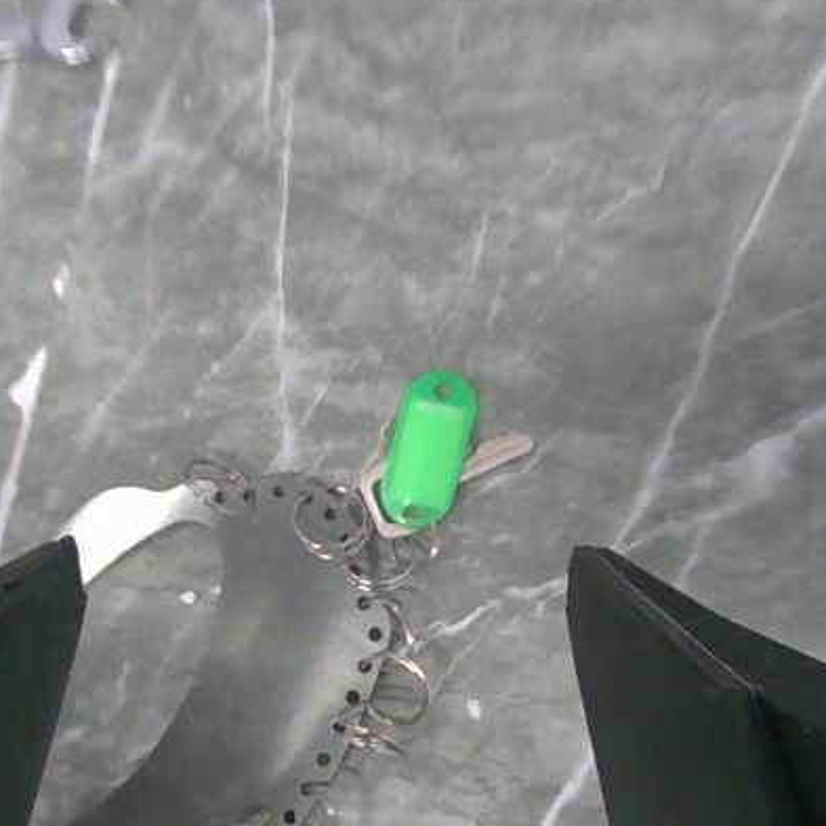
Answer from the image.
Q1. Looking at the picture, what's the actual width of the green tag, in inches?
A1. 1 in.

Q2. what length is the green tag
Report lengths in inches.
A2. 2 in.

Q3. What's the depth to the green tag, in inches?
A3. 11 in.

